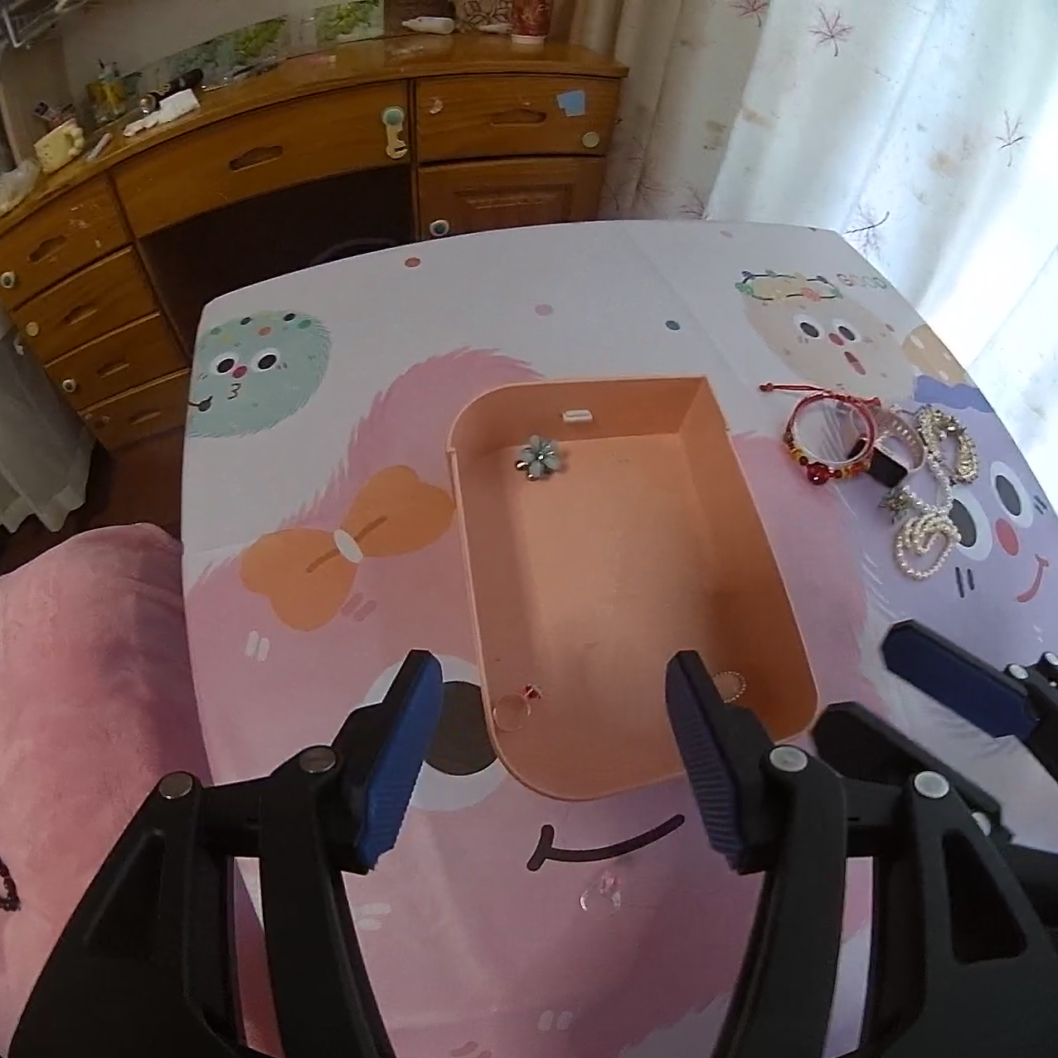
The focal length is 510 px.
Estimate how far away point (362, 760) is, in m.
0.076
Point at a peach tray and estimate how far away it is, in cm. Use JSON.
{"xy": [759, 550], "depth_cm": 21.5}
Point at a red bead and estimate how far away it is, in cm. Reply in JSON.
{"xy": [531, 692], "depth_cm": 21.0}
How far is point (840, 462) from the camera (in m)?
0.299
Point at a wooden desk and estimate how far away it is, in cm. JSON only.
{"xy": [279, 173], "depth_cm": 56.7}
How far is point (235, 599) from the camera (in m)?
0.214
